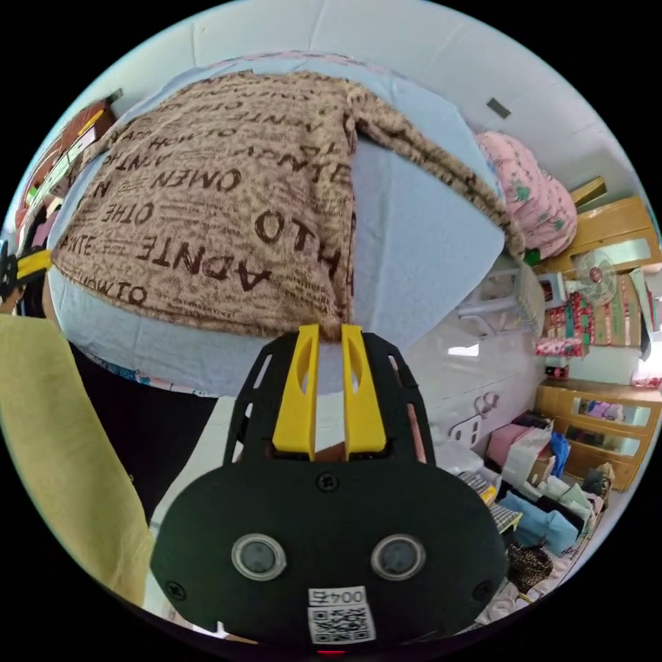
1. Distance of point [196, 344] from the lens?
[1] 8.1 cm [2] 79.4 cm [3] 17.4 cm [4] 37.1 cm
3
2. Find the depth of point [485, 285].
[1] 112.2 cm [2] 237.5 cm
1
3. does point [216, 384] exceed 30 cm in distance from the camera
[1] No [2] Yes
1
